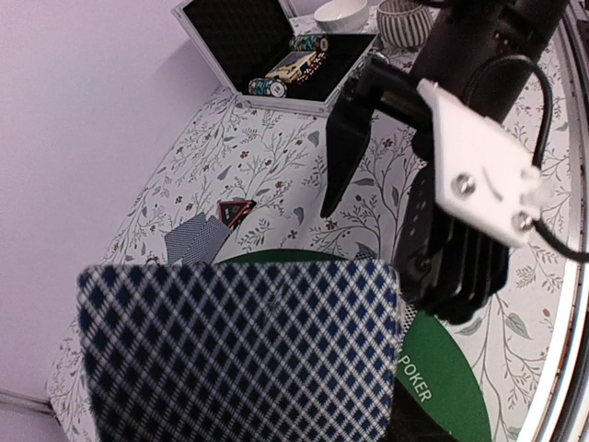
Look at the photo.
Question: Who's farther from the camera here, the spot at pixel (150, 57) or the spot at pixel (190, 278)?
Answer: The spot at pixel (150, 57), I'd say.

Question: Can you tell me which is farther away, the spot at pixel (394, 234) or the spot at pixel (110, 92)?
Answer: The spot at pixel (110, 92) is farther.

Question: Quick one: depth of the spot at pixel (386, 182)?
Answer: It's 363 mm away.

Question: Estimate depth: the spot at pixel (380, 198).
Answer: Its depth is about 356 mm.

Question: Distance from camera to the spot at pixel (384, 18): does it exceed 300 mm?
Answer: yep

